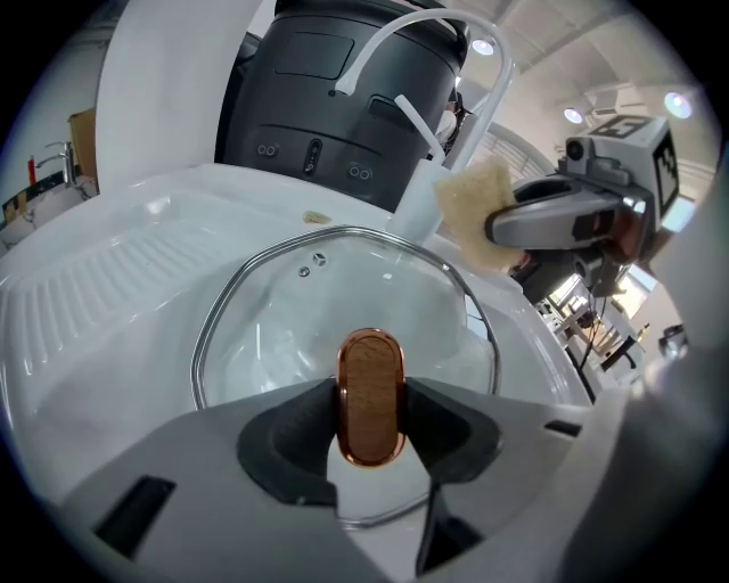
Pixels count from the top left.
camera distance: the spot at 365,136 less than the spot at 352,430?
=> no
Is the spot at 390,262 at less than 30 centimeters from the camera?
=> yes
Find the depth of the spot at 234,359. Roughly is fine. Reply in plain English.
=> I'd say 18 centimeters.
